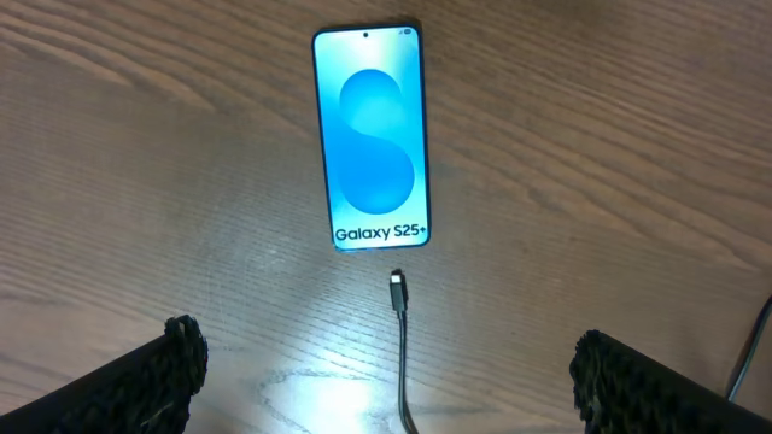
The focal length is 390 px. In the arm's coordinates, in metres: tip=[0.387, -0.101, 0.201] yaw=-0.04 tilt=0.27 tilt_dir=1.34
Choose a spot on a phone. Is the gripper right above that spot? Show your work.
Phone: pixel (368, 58)
Spot straight below the gripper: (372, 213)
Error right in the image ≈ -0.004 m
Error up in the image ≈ 0.107 m
Image right, in the arm's axes = (cos(yaw), sin(yaw)) = (cos(-0.04), sin(-0.04)) = (0.999, -0.040)
Image up, in the arm's axes = (-sin(yaw), cos(yaw)) = (0.040, 0.999)
Move = error right × image right + error up × image up = -0.004 × (0.999, -0.040) + 0.107 × (0.040, 0.999) = (0.000, 0.107) m
New position = tip + move = (0.387, -0.101) + (0.000, 0.107) = (0.387, 0.006) m
Length of the move = √(0.000² + 0.107²) = 0.107 m
Lined up (within 0.02 m)? 0.107 ≥ 0.02, so no
